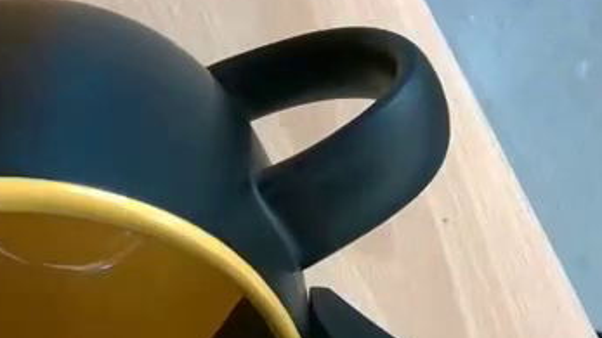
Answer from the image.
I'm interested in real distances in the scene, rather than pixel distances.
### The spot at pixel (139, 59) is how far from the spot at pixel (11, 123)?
About 1.2 in.

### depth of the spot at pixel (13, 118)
About 2.8 in.

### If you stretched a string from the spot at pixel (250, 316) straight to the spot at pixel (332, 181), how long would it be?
About 1.0 in.

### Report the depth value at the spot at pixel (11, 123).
About 2.8 in.

